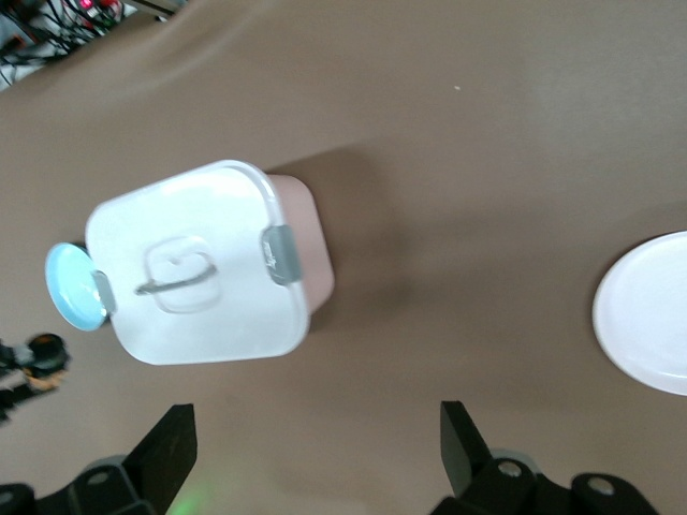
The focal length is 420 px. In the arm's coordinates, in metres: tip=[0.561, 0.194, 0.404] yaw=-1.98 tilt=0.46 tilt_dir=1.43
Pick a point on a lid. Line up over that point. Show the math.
Lid: pixel (640, 303)
Where the gripper would land: (472, 237)
Gap right in the picture ≈ 0.185 m
Gap up in the picture ≈ -0.060 m
Picture right, in the arm's axes = (cos(yaw), sin(yaw)) = (cos(-1.98), sin(-1.98)) = (-0.398, -0.917)
Picture up, in the arm's axes = (-sin(yaw), cos(yaw)) = (0.917, -0.398)
Move = gap right × picture right + gap up × picture up = 0.185 × (-0.398, -0.917) + (-0.060) × (0.917, -0.398) = (-0.129, -0.146) m
New position = tip + move = (0.561, 0.194) + (-0.129, -0.146) = (0.432, 0.048) m
Distance to move = √((-0.129)² + (-0.146)²) = 0.195 m
Already lined up (within 0.02 m)? 0.195 ≥ 0.02, so no
